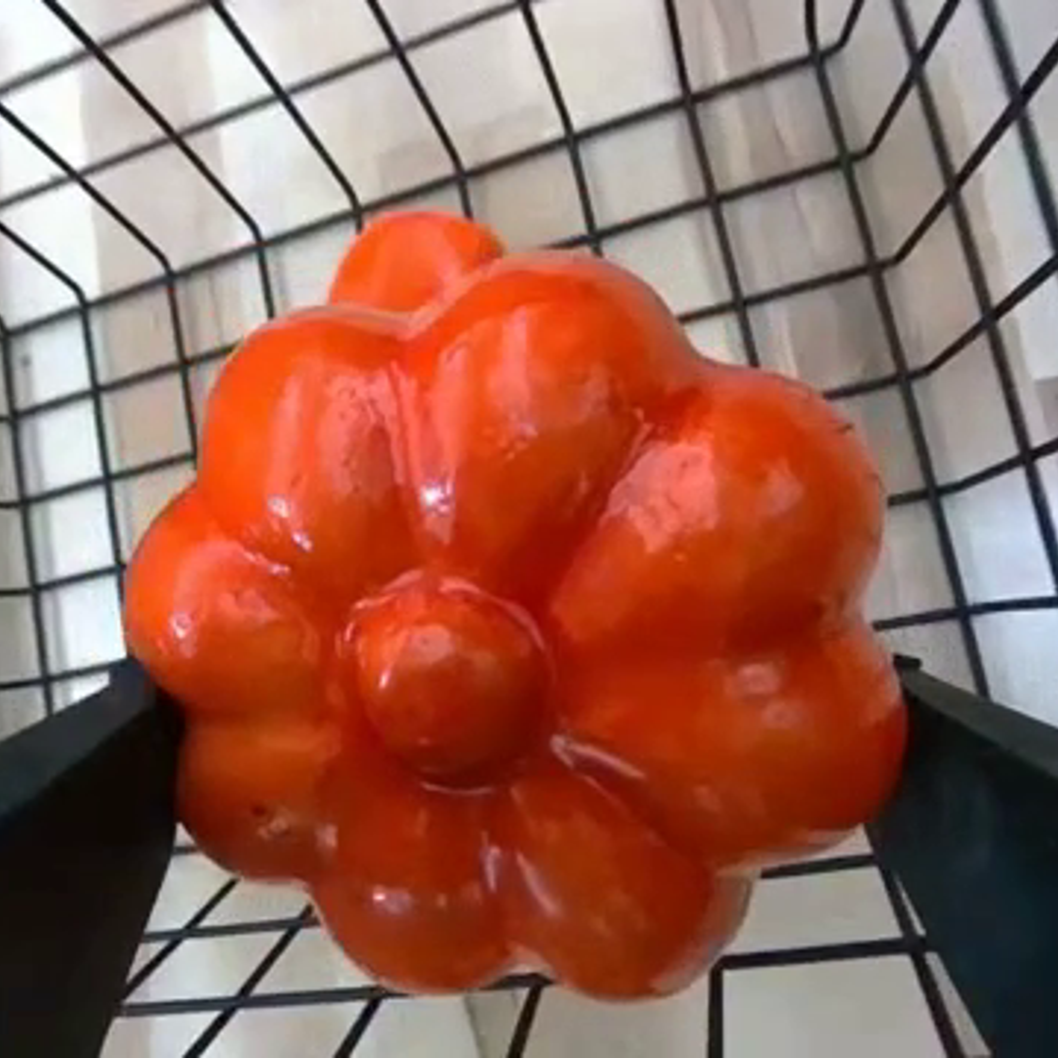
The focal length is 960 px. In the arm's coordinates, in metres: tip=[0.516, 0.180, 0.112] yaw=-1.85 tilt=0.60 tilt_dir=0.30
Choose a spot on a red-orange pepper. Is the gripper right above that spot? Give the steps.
Red-orange pepper: at (504, 615)
Spot straight below the gripper: (528, 705)
Offset right in the picture ≈ 0.005 m (measured in the arm's xy plane; from this camera angle, the point appears left of the landing spot)
Offset up in the picture ≈ 0.009 m
Picture right, in the arm's axes = (cos(yaw), sin(yaw)) = (cos(-1.85), sin(-1.85)) = (-0.276, -0.961)
Picture up, in the arm's axes = (-sin(yaw), cos(yaw)) = (0.961, -0.276)
Move = offset right × picture right + offset up × picture up = 0.005 × (-0.276, -0.961) + 0.009 × (0.961, -0.276) = (0.007, -0.007) m
Goal = tip + move = (0.516, 0.180) + (0.007, -0.007) = (0.523, 0.173) m
Distance to move = √(0.007² + (-0.007)²) = 0.010 m
Lined up (within 0.02 m)? 0.010 < 0.02, so yes
